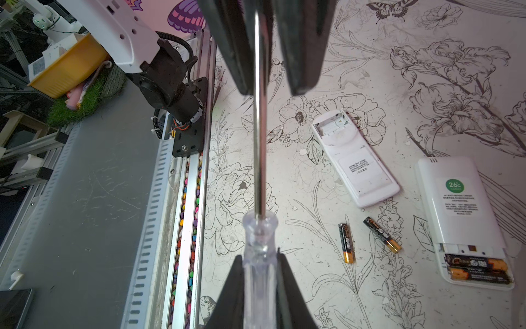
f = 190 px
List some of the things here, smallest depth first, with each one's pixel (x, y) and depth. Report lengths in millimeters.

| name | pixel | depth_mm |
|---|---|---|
| white remote control | [466, 237] | 191 |
| AA battery | [390, 242] | 217 |
| AA battery | [346, 242] | 230 |
| white remote control | [368, 181] | 242 |
| yellow plastic basket | [74, 66] | 509 |
| green artificial grass | [59, 116] | 588 |

